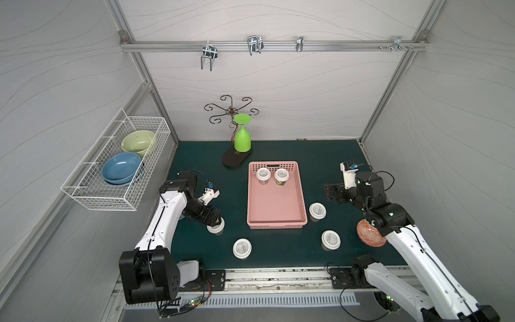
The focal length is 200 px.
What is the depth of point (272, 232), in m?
0.900
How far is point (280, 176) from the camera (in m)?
0.979
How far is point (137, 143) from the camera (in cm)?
74.9
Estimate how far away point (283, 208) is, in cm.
93.7
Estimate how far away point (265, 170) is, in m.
1.002
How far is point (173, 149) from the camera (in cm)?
124.2
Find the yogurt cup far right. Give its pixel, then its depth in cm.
(281, 175), 99.7 cm
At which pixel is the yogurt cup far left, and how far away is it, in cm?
(263, 174), 99.2 cm
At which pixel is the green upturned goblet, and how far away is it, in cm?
(243, 145), 93.1 cm
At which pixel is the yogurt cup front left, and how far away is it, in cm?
(242, 248), 76.5 cm
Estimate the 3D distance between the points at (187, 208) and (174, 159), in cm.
58.2
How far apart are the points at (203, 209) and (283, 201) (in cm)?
40.4
